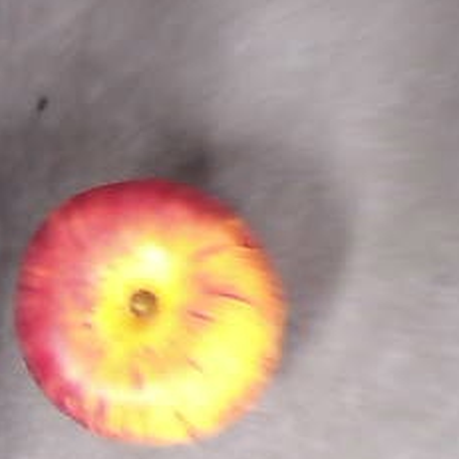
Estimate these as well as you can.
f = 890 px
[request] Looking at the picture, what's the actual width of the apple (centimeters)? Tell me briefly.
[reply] Maybe 7.3 centimeters.
